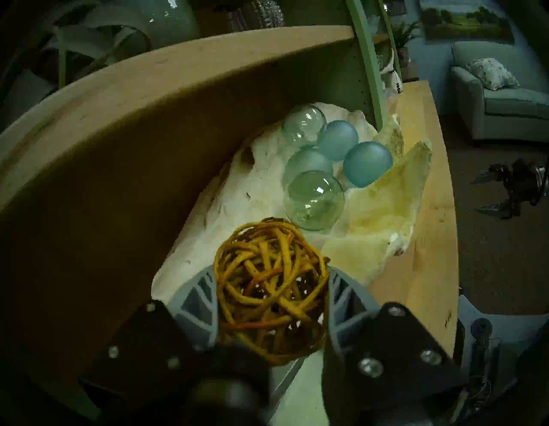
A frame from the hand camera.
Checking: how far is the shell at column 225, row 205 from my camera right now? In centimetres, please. around 35.2 cm
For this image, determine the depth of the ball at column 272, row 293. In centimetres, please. around 10.0 cm
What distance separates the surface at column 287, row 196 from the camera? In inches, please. around 14.5 in
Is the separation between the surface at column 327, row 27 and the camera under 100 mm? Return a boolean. false
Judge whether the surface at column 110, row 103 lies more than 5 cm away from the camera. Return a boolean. true
